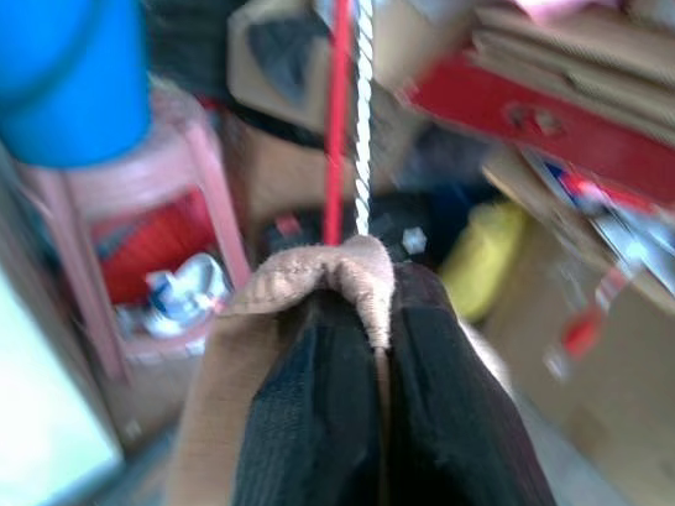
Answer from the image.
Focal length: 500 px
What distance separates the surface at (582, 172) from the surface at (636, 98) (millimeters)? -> about 84 millimeters
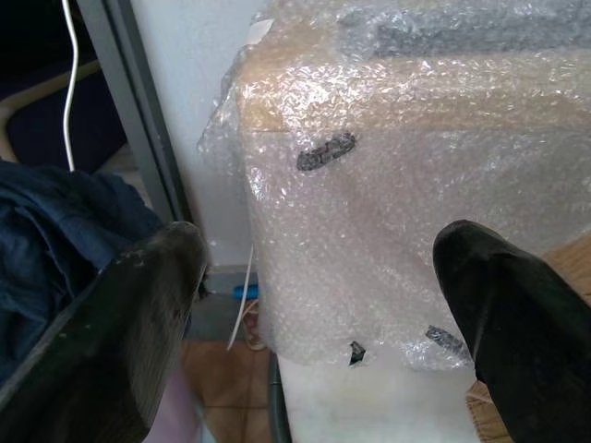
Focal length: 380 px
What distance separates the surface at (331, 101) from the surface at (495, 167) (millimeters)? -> about 147 millimeters
